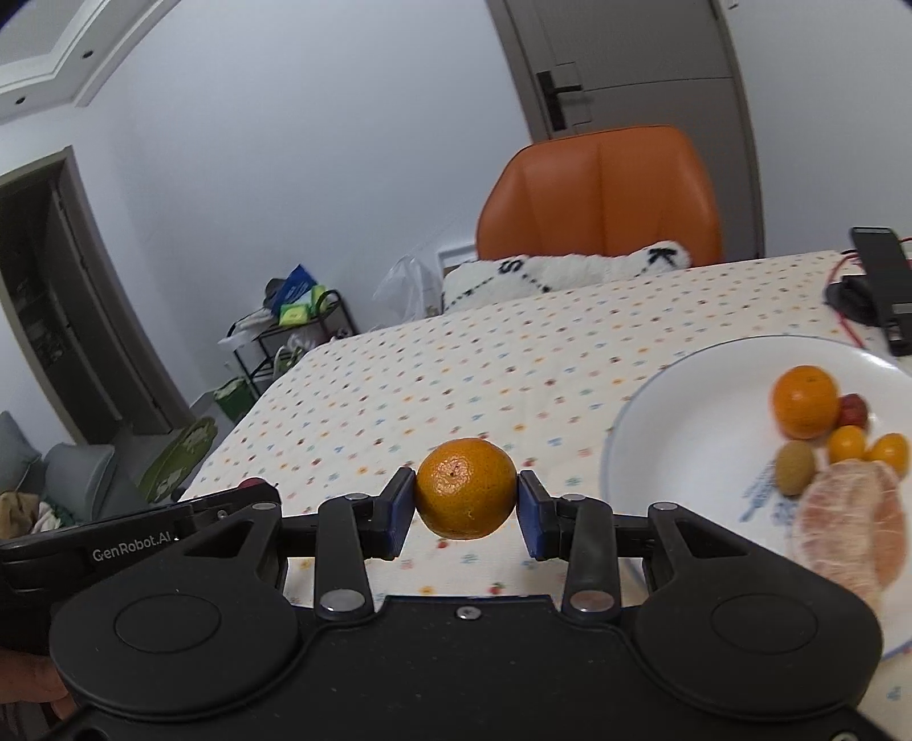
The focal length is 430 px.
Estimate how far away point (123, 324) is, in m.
1.980
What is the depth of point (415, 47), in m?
1.257
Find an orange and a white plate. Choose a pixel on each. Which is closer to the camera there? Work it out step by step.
Orange: pixel (467, 479), depth ~ 12.0 cm
White plate: pixel (698, 438), depth ~ 21.3 cm
Depths: 12.0 < 21.3
Closer to the camera: orange
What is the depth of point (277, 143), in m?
1.533
